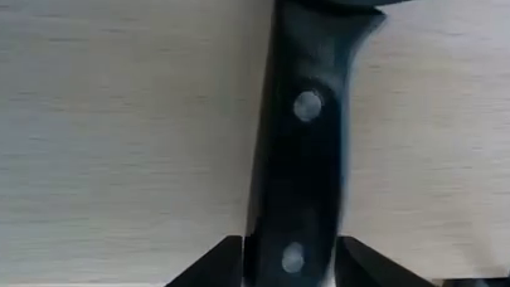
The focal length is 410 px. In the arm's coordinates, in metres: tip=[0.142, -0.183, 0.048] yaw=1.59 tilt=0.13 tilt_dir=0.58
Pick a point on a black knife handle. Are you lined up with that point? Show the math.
Black knife handle: pixel (291, 194)
Spot straight below the gripper: (290, 252)
Offset right in the picture: about -0.003 m
Offset up in the picture: about 0.021 m
Picture right, in the arm's axes = (cos(yaw), sin(yaw)) = (cos(1.59), sin(1.59)) = (-0.019, 1.000)
Picture up, in the arm's axes = (-sin(yaw), cos(yaw)) = (-1.000, -0.019)
Move = offset right * picture right + offset up * picture up = -0.003 * (-0.019, 1.000) + 0.021 * (-1.000, -0.019) = (-0.021, -0.003) m
New position = tip + move = (0.142, -0.183) + (-0.021, -0.003) = (0.121, -0.186) m
Distance to move = sqrt((-0.021)^2 + (-0.003)^2) = 0.021 m
Lined up (within 0.02 m)? 0.021 >= 0.02, so no
